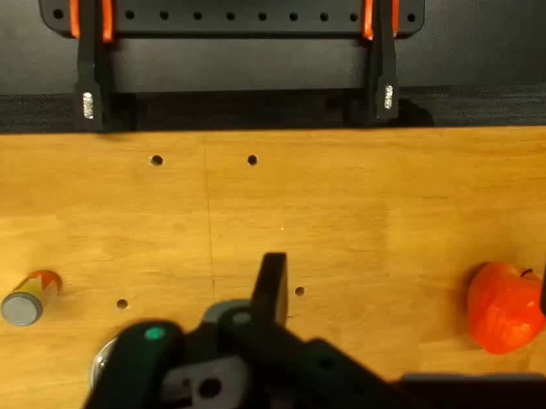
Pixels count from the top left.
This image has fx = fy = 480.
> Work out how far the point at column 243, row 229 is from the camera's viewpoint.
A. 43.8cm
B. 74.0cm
A. 43.8cm
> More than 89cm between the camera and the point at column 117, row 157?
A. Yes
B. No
B. No
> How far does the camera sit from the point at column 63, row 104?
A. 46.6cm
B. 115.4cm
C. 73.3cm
B. 115.4cm
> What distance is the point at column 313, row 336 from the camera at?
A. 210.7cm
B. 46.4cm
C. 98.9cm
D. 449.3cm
B. 46.4cm
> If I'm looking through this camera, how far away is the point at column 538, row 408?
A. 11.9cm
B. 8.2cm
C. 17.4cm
B. 8.2cm
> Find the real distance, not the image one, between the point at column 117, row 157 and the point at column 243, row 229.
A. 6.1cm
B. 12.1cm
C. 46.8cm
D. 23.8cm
B. 12.1cm
